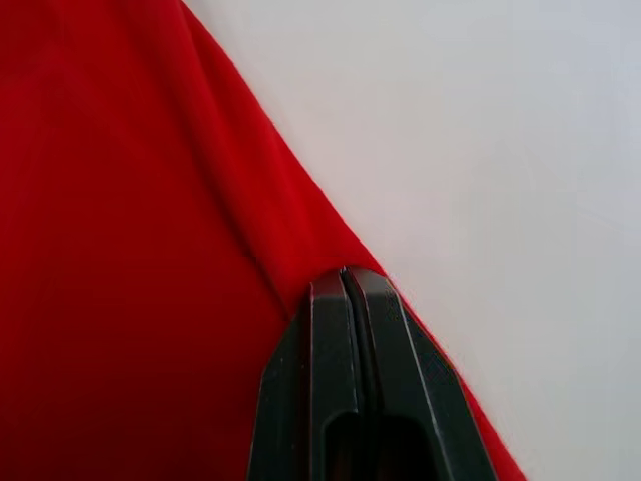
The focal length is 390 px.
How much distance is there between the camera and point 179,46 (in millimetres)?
103

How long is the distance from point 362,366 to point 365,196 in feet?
0.18

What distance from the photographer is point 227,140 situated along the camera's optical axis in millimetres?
97

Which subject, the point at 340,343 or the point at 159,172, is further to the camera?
the point at 159,172

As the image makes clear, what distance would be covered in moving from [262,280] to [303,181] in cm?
2.7

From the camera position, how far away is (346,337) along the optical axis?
6.4cm

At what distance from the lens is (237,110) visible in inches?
3.94

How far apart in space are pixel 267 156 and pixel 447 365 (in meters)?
0.06

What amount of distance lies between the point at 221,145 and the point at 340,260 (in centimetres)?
4.0

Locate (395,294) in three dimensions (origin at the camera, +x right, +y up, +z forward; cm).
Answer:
(1.4, -1.0, 7.3)

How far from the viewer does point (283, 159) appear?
0.10 metres

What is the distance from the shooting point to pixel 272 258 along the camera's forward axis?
0.09 meters

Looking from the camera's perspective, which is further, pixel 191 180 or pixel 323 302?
pixel 191 180

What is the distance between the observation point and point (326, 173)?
104 millimetres

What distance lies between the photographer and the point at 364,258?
0.335ft

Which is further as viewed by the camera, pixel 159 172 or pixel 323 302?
pixel 159 172

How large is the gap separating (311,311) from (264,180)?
39 mm

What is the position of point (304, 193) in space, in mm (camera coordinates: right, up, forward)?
(-4, 12, 99)

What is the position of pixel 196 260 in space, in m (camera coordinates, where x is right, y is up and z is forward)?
(-0.030, -0.005, 0.095)

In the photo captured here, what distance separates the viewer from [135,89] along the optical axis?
10.8 centimetres
